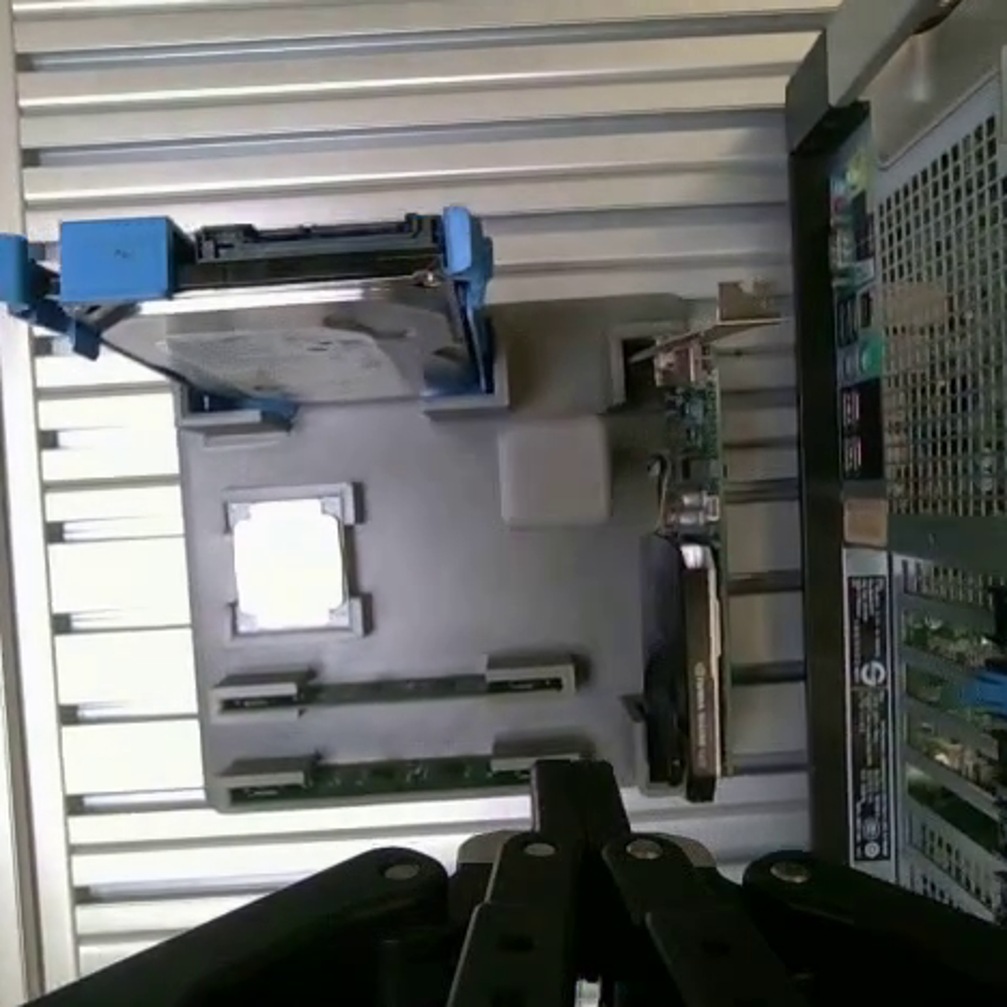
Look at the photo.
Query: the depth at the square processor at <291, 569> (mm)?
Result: approx. 342 mm
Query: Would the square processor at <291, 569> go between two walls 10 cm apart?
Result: yes
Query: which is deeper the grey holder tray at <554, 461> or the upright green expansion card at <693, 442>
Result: the upright green expansion card
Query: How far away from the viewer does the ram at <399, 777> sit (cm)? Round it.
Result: approx. 35 cm
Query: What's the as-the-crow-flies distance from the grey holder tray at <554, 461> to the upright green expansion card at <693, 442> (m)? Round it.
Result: approx. 0.09 m
